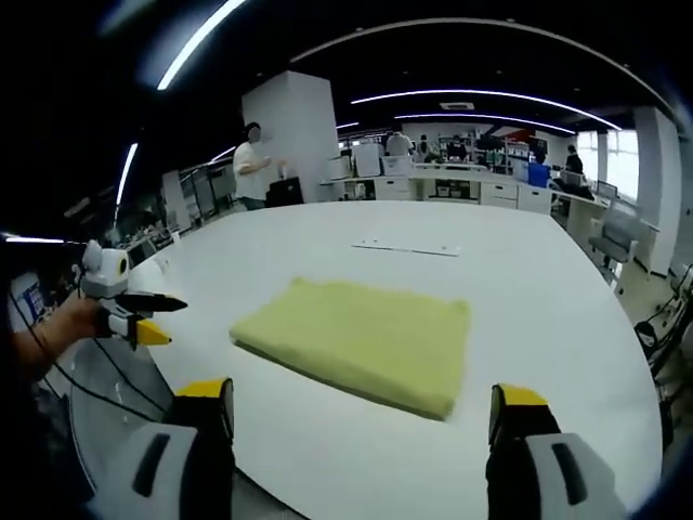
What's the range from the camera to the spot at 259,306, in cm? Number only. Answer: 44.5
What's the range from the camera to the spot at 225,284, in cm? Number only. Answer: 55.2
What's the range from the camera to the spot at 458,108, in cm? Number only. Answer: 449.1
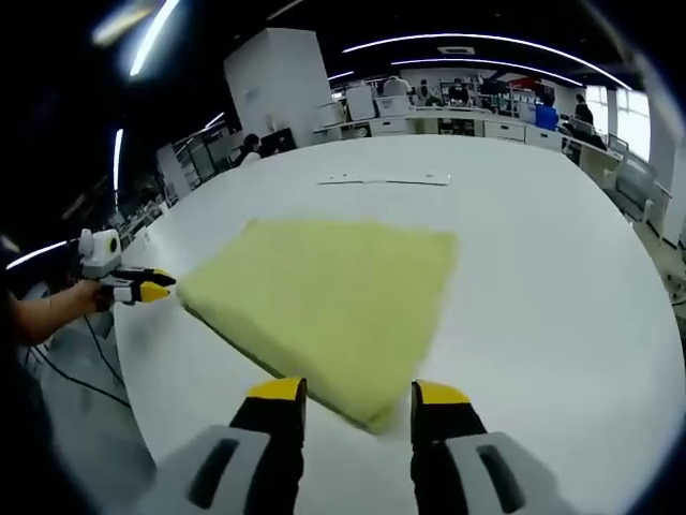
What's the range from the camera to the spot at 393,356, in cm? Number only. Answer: 16.0
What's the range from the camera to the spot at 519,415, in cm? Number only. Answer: 10.1
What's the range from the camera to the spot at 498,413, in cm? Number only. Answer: 10.8
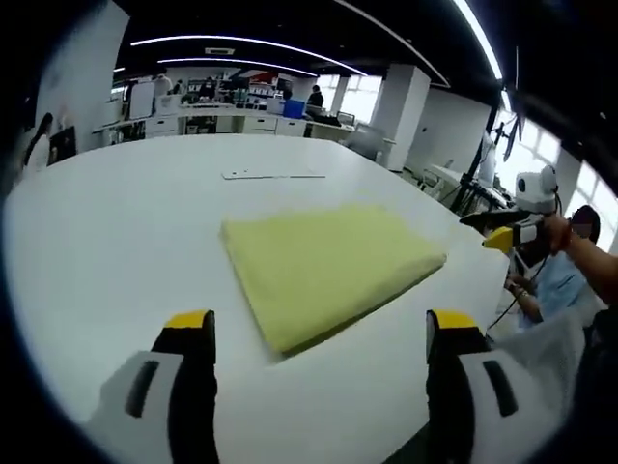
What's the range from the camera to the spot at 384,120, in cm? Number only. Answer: 399.2
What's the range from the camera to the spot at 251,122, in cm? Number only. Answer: 201.5
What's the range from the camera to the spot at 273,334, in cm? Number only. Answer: 17.7
